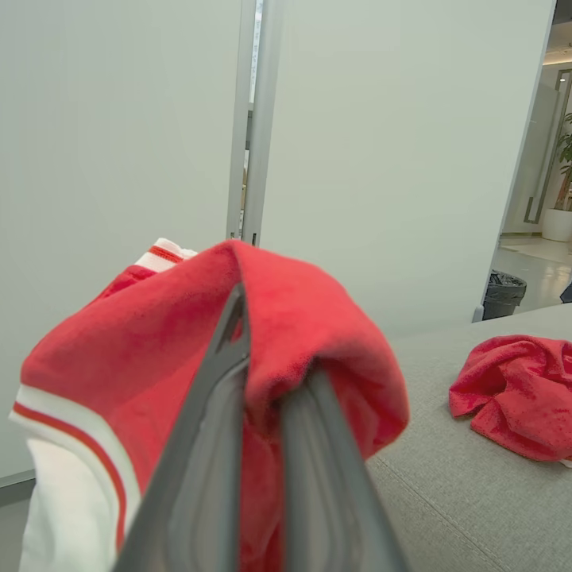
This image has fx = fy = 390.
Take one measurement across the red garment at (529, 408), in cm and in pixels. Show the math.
Physical size: about 13.6 cm
Opposite edges: (508, 448), (566, 341)
Size in the image = sqrt((566 - 508)^2 + (448 - 341)^2) = 122 px
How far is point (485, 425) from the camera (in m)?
0.44
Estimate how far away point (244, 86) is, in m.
0.70
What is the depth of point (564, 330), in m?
0.76
